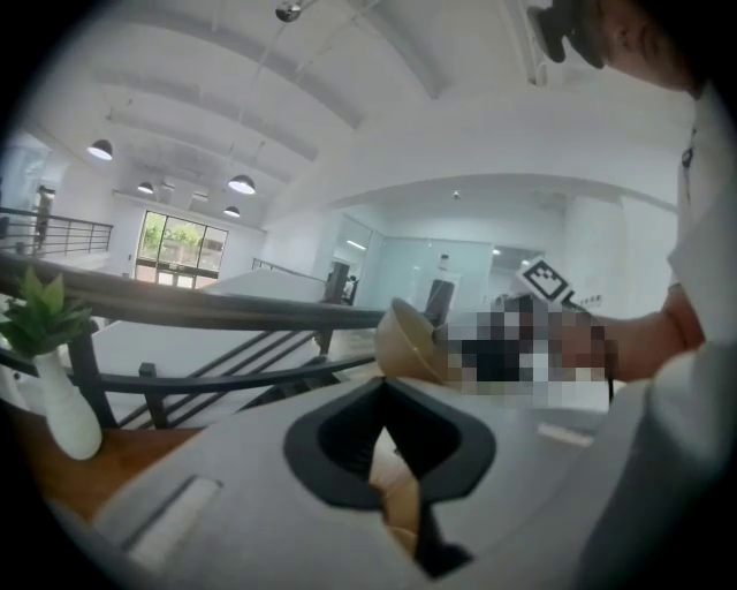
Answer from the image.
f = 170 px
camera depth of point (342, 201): 239.1 cm
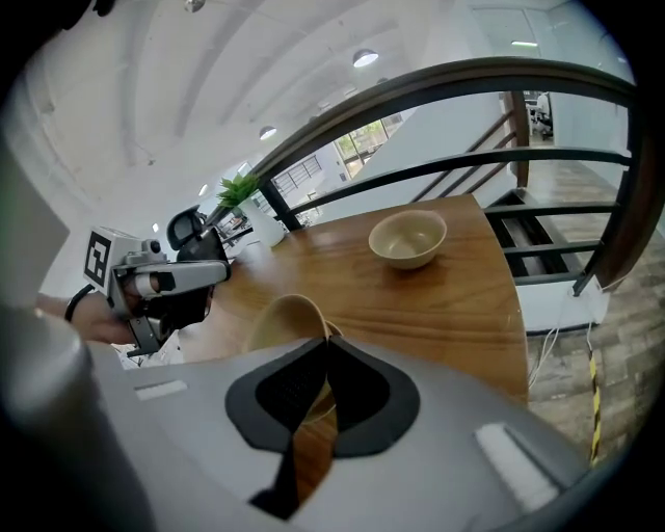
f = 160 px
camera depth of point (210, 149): 378.5 cm
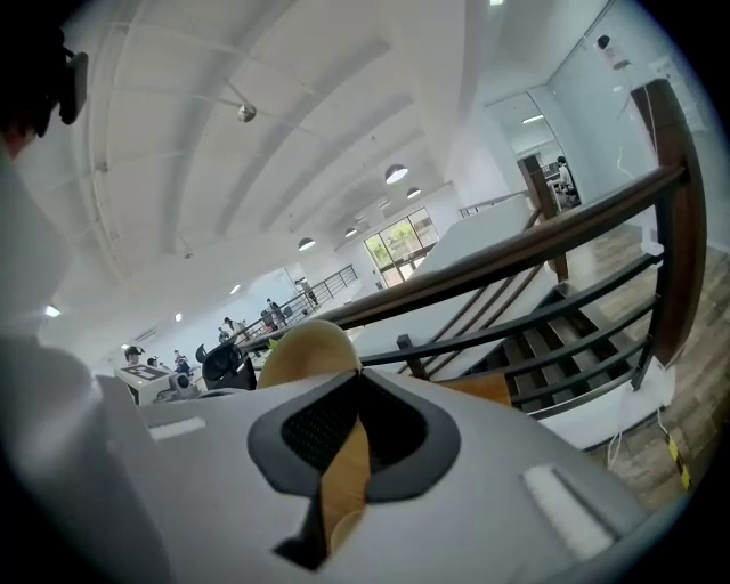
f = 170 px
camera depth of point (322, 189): 489.1 cm
